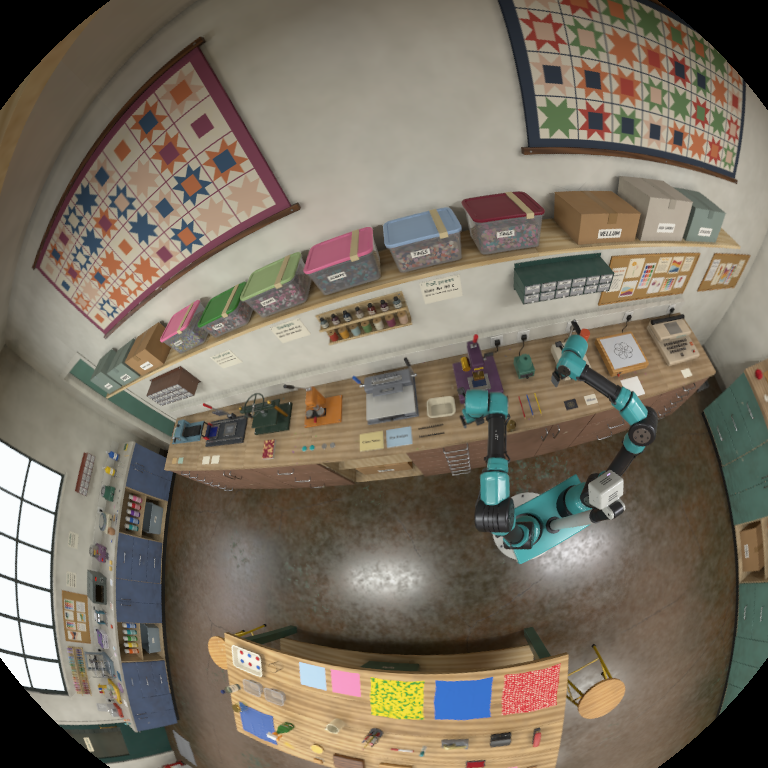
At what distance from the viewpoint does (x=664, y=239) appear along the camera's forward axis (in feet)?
2.375

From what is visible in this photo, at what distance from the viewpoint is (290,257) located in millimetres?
1129

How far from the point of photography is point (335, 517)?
2.326 m

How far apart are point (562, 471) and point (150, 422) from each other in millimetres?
4818

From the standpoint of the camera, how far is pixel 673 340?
1.227m

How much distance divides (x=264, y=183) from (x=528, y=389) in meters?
1.685

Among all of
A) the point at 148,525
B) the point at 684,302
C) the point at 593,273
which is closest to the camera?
the point at 593,273

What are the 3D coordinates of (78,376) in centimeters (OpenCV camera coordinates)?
(-362.5, -8.9, 195.9)

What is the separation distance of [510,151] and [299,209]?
2.885 feet

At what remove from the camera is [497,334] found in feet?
5.342

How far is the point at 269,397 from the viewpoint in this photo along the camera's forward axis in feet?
6.976

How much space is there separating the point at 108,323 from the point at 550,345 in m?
3.041

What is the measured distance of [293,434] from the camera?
1.871 m

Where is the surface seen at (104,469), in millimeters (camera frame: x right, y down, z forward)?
(-3651, 1117, 2300)

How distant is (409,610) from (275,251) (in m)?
2.555

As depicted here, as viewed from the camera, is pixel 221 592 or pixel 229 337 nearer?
pixel 229 337

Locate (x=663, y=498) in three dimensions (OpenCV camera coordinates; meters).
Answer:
(2.364, 0.968, 1.422)

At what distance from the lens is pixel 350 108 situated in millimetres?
647

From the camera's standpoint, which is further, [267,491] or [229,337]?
[267,491]

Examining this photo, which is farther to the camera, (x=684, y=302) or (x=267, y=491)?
(x=267, y=491)

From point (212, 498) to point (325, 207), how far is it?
334.4 cm

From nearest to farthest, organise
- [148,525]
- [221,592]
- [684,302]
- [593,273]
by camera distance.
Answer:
[593,273] < [684,302] < [221,592] < [148,525]

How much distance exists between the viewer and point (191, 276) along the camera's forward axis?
118.3 cm
